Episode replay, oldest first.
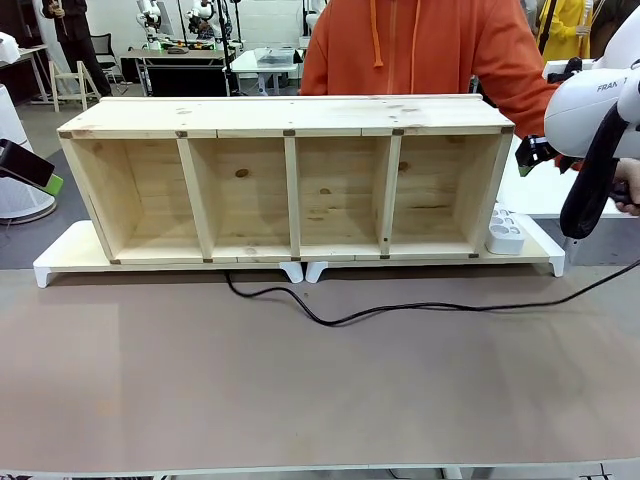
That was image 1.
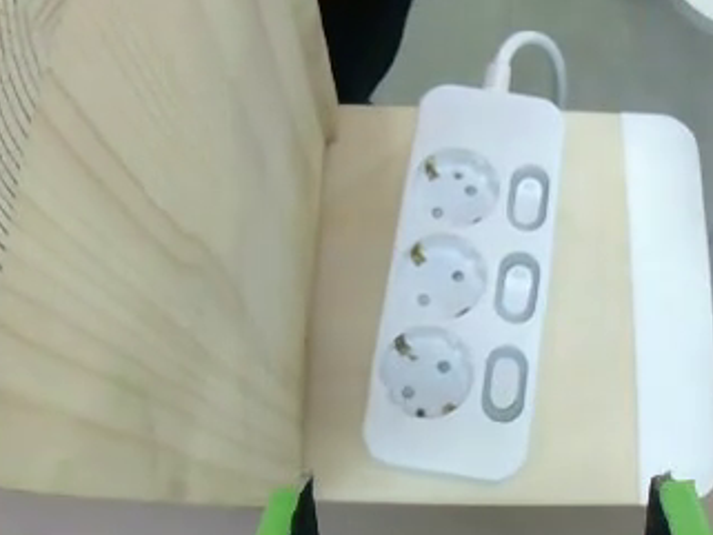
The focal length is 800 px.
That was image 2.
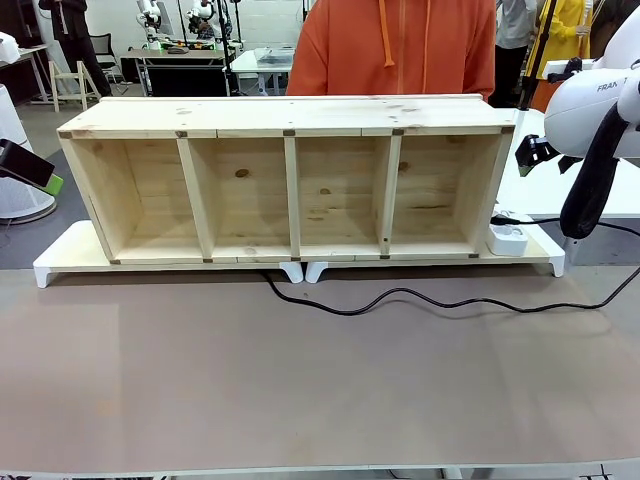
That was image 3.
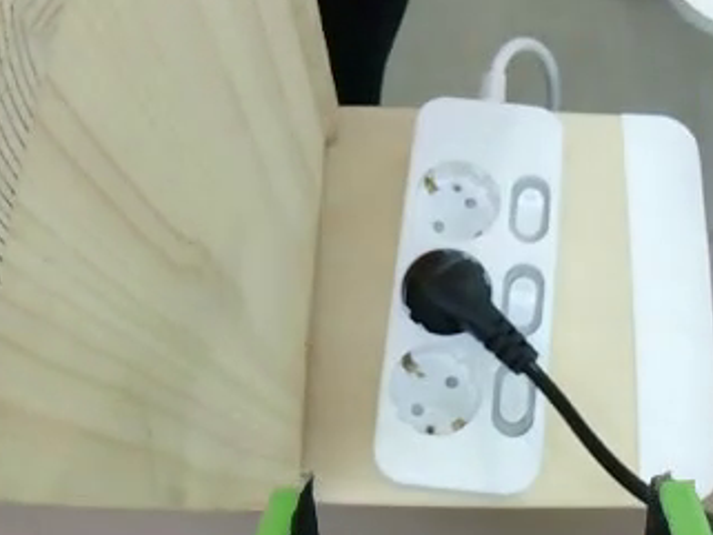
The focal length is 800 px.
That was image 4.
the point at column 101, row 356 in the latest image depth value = 5.6 inches
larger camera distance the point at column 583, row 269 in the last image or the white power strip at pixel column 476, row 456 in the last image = the point at column 583, row 269 in the last image
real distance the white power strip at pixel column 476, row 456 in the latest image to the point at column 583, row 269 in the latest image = 4.5 inches
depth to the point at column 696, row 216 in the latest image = 15.0 inches
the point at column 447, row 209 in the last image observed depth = 14.0 inches
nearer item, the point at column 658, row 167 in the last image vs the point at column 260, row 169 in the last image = the point at column 260, row 169 in the last image
